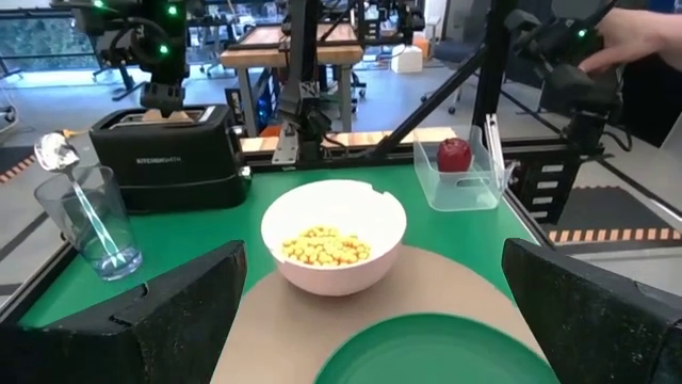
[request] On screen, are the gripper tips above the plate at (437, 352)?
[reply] Yes.
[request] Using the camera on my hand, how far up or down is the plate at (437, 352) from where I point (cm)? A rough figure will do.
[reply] On the wrist cam picture, the plate at (437, 352) is away from where the fingers aim, vertically, by 22 centimeters down.
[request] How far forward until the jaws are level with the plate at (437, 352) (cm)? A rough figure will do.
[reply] The axial distance from the jaws to the plate at (437, 352) is 19 centimeters.
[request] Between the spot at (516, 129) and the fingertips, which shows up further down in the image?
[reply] In the image, the fingertips appear further down.
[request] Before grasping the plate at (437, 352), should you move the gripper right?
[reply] yes
